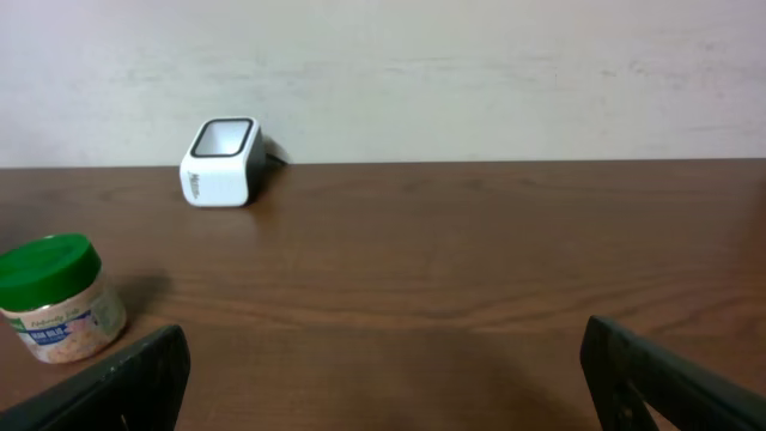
How much more must the gripper move forward for its fingers to be level with the jar? Report lengths in metres.
=> 0.151
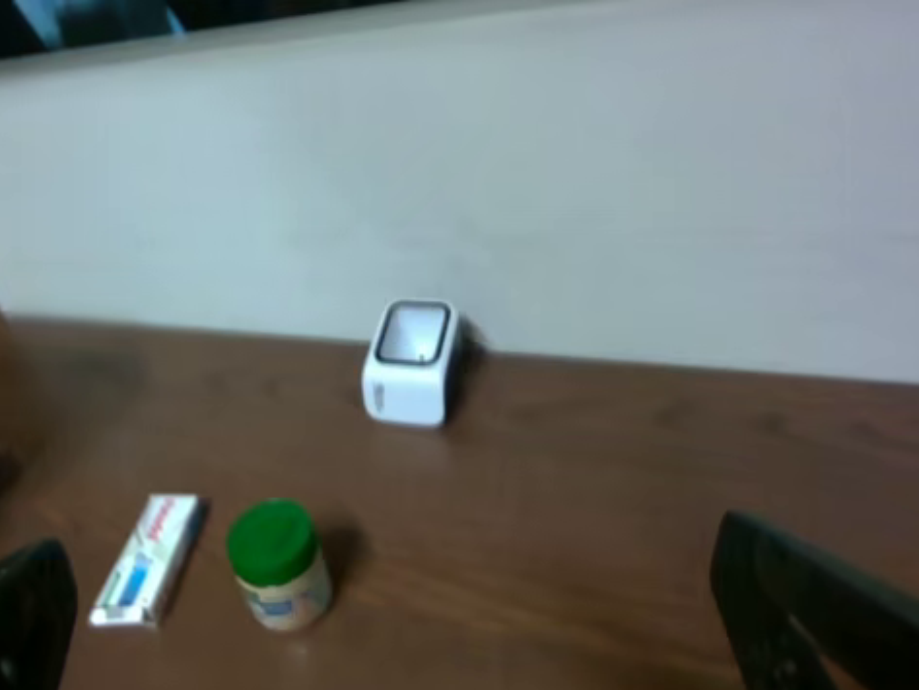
How much more must the gripper move forward for its fingers to be level with the green-lidded jar? Report lengths in metres.
=> 0.288
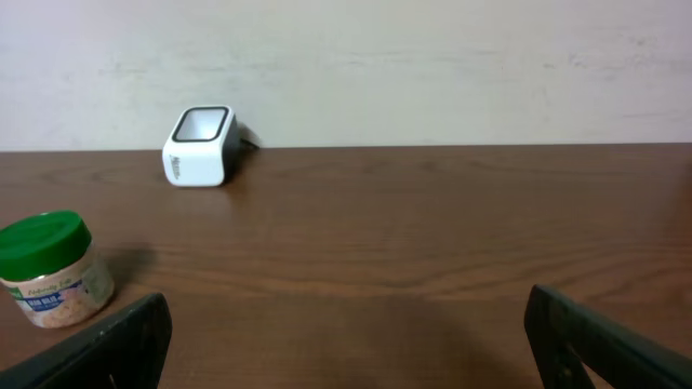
How much more must the gripper move forward for its fingers to be level with the jar? Report lengths in metres.
=> 0.150
